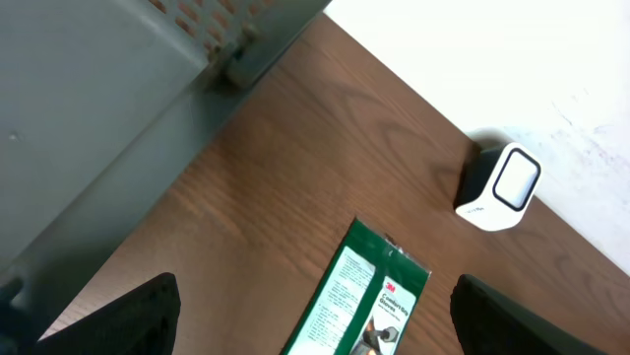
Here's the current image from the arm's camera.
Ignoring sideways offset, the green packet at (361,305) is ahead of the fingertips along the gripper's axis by 0.221 m.
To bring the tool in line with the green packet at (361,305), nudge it right.
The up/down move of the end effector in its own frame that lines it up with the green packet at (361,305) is 0.249 m down.
